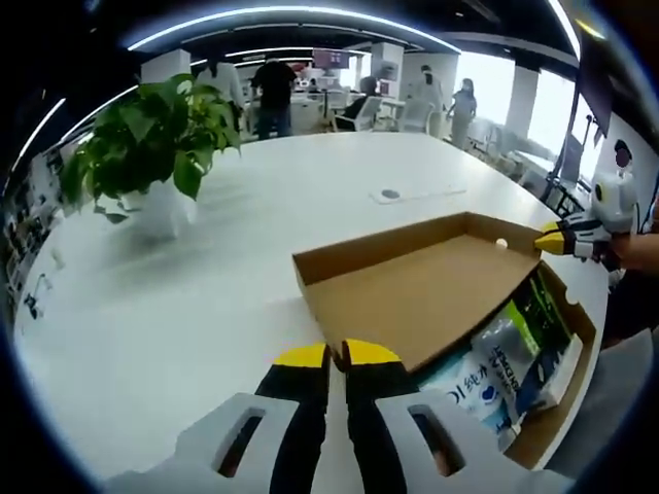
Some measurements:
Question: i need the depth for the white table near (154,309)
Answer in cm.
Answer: 22.4

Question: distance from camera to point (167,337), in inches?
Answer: 7.8

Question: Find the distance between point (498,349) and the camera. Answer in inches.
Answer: 5.8

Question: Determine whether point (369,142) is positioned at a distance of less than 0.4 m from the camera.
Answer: No.

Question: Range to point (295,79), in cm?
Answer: 203.4

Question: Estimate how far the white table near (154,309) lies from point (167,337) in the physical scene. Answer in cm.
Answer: 5.9

